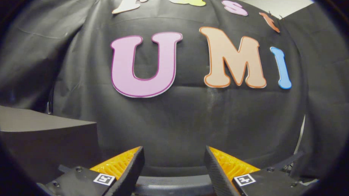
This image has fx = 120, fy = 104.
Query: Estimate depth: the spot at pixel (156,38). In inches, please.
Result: 18in
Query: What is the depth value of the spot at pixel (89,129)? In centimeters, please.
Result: 21cm
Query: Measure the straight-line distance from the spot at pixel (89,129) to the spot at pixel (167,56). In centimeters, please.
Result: 38cm
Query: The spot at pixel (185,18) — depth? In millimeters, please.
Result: 482mm
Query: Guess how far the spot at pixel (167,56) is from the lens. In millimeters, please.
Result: 447mm
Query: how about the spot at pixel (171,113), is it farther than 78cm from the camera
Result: no
